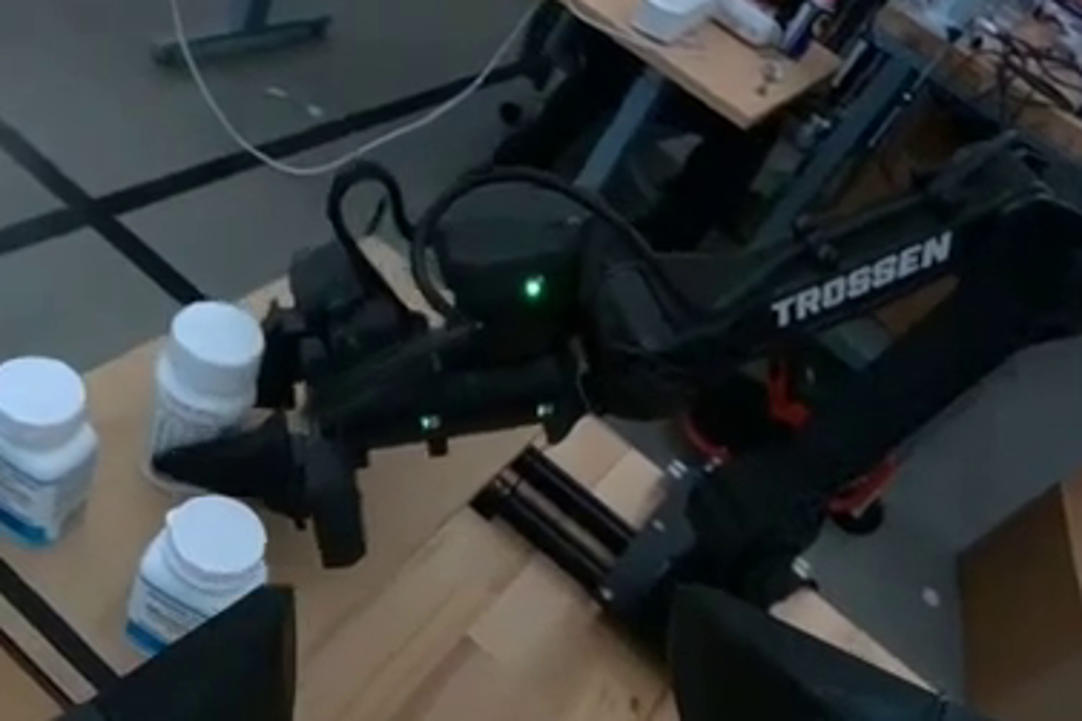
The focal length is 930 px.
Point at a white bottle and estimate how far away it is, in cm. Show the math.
Location: (208, 366)
Endpoints: (155, 386), (251, 403)
Size in pixels = √((251 - 155)² + (403 - 386)²) = 97 px
Actual size ≈ 4.5 cm
Depth = focal length · actual size / size in pixels = 930 · 4.5 / 97 = 43.1 cm
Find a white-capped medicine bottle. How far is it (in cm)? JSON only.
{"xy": [30, 420], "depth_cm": 38.1}
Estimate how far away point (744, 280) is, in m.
0.465
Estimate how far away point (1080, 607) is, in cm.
203.2
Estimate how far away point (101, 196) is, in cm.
223.5
